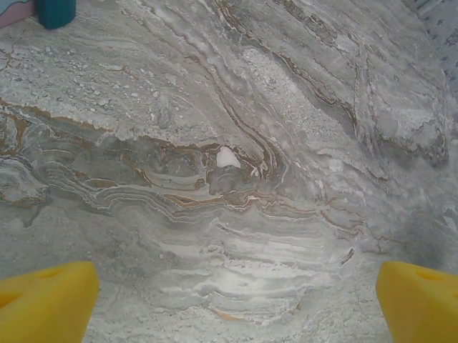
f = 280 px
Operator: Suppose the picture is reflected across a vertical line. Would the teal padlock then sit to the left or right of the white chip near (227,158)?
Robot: right
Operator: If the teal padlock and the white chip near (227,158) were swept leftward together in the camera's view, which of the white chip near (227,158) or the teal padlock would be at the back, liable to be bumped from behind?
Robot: the white chip
